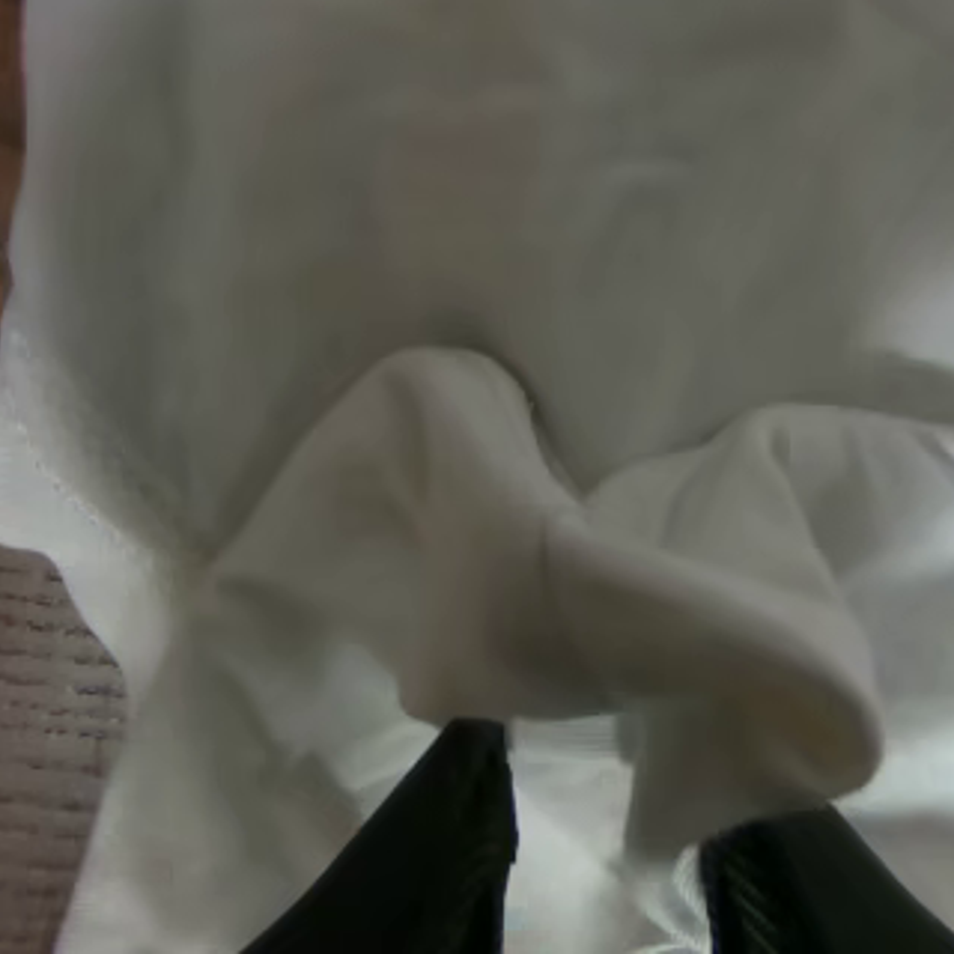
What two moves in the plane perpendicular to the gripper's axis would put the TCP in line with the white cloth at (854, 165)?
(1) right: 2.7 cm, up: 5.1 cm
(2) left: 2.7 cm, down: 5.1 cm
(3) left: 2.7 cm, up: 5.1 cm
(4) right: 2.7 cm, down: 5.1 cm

(1) right: 2.7 cm, up: 5.1 cm

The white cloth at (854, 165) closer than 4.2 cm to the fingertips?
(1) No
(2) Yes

(1) No

